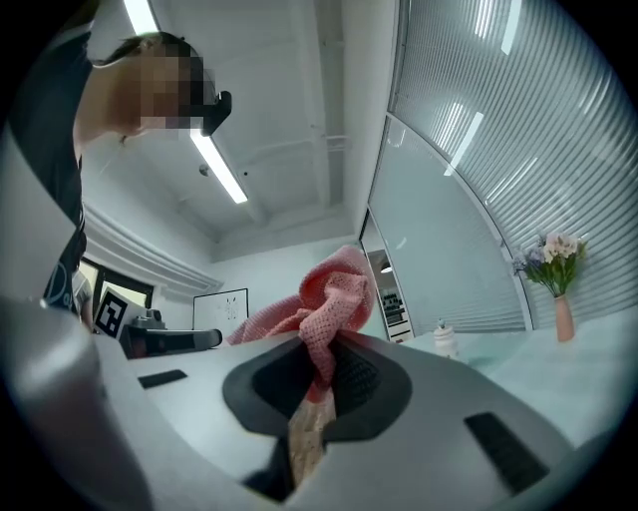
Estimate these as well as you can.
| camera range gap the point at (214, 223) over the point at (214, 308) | 0.7 m. |
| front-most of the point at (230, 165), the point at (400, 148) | The point at (400, 148). |
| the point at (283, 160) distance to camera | 2.2 m. |
